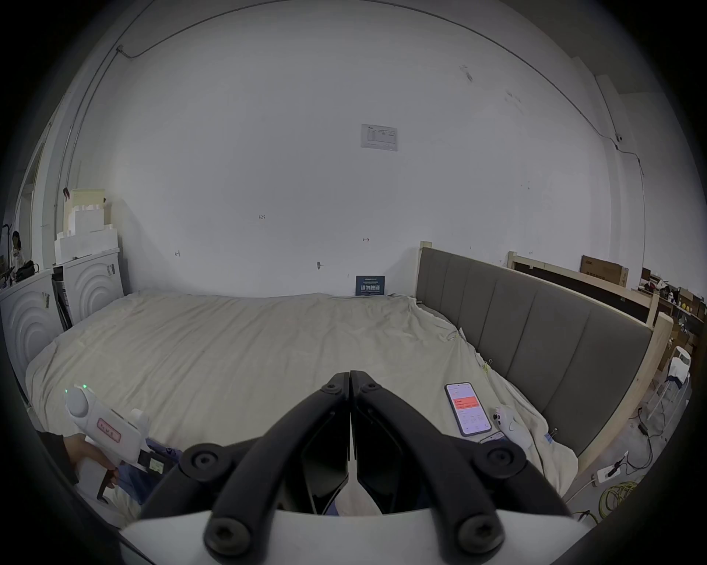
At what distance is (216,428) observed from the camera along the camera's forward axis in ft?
1.023

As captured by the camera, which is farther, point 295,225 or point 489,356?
point 295,225

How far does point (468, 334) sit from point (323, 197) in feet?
3.216

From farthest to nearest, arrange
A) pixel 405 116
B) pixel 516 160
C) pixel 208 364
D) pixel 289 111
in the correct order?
pixel 516 160, pixel 405 116, pixel 289 111, pixel 208 364

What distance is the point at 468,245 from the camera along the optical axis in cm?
127.9

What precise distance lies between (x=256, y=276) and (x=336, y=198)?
64.9cm

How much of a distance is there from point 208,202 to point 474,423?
1.551m

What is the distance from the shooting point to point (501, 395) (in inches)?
15.59

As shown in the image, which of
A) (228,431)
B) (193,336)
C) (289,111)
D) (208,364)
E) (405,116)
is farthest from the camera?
(405,116)

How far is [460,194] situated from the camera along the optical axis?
1.181 metres

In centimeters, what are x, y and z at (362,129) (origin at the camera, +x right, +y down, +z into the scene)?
(5.3, -90.2, 101.5)

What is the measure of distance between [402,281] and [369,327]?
56.7 cm

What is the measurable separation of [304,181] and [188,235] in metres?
0.818

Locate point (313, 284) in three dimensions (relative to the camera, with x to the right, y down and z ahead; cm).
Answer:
(-24.0, 1.0, 122.0)

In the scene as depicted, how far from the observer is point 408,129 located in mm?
1036

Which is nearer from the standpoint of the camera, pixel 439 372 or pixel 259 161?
pixel 439 372

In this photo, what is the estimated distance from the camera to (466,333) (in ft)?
2.179

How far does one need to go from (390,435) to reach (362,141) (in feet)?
4.299

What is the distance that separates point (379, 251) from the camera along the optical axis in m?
1.219

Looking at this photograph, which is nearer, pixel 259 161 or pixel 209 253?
pixel 259 161

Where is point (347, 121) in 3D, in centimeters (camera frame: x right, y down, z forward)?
(-3.5, -94.8, 98.9)

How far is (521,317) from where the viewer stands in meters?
0.424

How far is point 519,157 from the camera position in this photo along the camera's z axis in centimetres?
113.5
